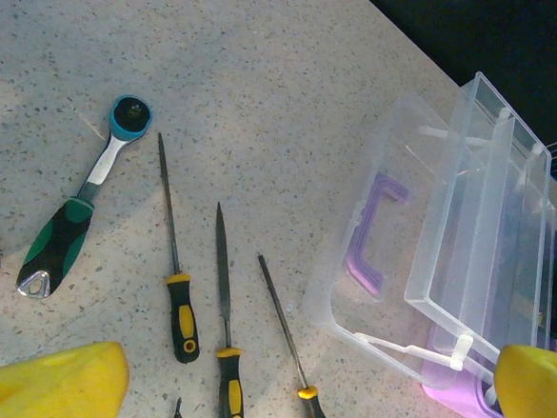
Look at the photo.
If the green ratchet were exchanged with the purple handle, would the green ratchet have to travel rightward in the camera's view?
yes

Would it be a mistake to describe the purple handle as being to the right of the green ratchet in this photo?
no

